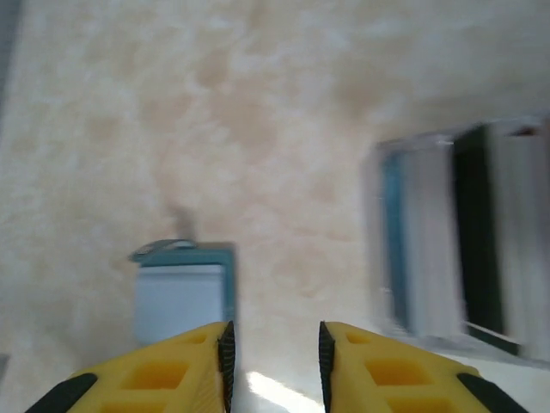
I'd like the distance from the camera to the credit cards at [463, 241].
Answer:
About 14.7 cm.
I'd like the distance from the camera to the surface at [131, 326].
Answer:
About 31.4 cm.
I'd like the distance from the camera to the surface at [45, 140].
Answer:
About 40.3 cm.
